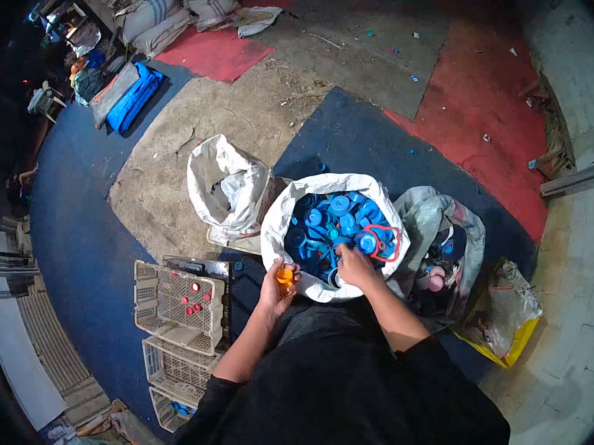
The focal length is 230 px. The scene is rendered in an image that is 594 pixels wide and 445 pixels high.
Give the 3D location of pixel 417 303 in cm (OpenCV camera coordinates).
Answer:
(45.0, 30.7, 73.5)

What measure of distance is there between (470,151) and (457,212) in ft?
4.085

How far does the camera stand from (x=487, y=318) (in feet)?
2.511

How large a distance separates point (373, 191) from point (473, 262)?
55.7cm

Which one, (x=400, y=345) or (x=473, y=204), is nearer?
(x=400, y=345)

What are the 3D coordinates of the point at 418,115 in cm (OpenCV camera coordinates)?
(96.3, -87.1, 149.7)

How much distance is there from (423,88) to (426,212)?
1.638 m

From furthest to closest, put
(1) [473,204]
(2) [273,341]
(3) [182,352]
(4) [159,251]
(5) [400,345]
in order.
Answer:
1. (4) [159,251]
2. (1) [473,204]
3. (3) [182,352]
4. (2) [273,341]
5. (5) [400,345]

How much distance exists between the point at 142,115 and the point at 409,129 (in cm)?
228.2

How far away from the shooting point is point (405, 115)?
4.891 ft

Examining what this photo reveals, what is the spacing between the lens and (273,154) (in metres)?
1.492

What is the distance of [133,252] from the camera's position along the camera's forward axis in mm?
1510

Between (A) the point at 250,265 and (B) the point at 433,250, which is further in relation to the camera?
(A) the point at 250,265

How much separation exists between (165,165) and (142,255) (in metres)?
0.738

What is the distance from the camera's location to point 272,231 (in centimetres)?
57.9

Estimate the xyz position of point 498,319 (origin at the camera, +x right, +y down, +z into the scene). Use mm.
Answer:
(941, 465, 681)

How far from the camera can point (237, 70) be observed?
5.233 feet

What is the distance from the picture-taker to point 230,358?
15.90 inches

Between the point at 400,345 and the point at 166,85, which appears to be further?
the point at 166,85

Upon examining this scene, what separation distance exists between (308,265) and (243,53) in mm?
1945

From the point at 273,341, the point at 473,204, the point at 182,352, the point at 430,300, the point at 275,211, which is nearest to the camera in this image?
the point at 273,341

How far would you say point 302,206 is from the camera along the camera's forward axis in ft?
2.114

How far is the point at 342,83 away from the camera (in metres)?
1.562
